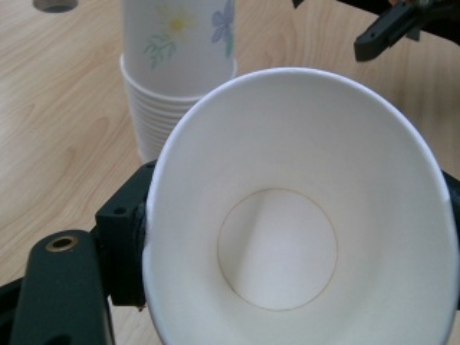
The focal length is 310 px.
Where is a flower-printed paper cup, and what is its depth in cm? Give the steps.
Position in the image: (180, 61)
Edges: (124, 48), (233, 48)
Span in pixels = 233 - 124 = 109 px
Physical span ~ 6.0 cm
Depth = focal length * physical span / span in pixels = 310 * 6.0 / 109 = 17.1 cm
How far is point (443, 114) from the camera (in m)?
0.370
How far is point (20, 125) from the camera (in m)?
0.267
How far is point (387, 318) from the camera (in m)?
0.080
